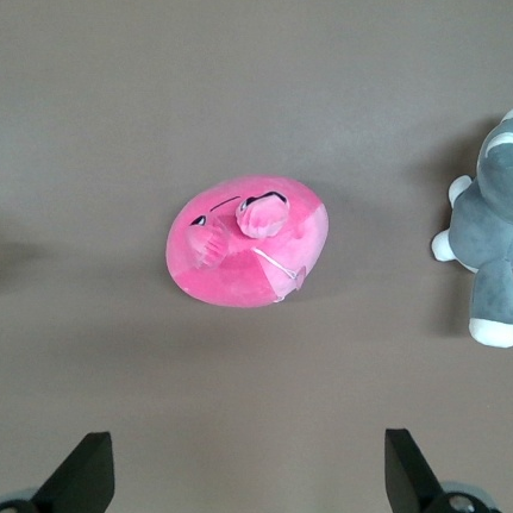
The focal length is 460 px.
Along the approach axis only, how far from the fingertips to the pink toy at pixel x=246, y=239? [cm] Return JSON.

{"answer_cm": 29.8}

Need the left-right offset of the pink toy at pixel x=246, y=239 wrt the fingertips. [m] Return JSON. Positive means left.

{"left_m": 0.019}

